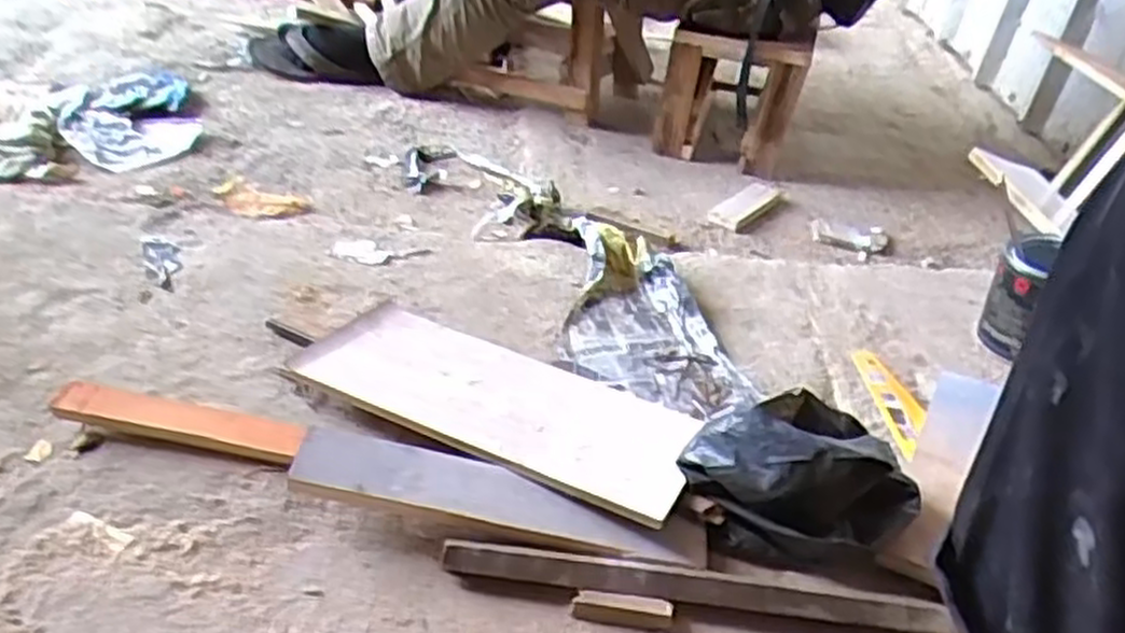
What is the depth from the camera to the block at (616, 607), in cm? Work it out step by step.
Opposite edges: (571, 603), (673, 616)
Actual size parallel to the image plane ≈ 8.2 cm
Size in pixels = √((673 - 571)² + (616 - 603)²) = 103 px
Focal length ≈ 850 px
Depth = focal length × actual size / size in pixels = 850 × 8.2 / 103 = 67.7 cm
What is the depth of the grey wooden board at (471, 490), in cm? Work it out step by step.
Opposite edges: (297, 455), (706, 551)
Actual size parallel to the image plane ≈ 36.1 cm
Size in pixels = √((706 - 297)² + (551 - 455)²) = 420 px
Depth = focal length × actual size / size in pixels = 850 × 36.1 / 420 = 73.1 cm
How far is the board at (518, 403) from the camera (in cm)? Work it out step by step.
Opposite edges: (321, 338), (686, 484)
Actual size parallel to the image plane ≈ 38.9 cm
Size in pixels = √((686 - 321)² + (484 - 338)²) = 393 px
Depth = focal length × actual size / size in pixels = 850 × 38.9 / 393 = 84.1 cm
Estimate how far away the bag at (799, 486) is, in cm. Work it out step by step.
Opposite edges: (686, 480), (913, 480)
Actual size parallel to the image plane ≈ 19.8 cm
Size in pixels = 913 - 686 = 227 px
Depth = focal length × actual size / size in pixels = 850 × 19.8 / 227 = 74.1 cm
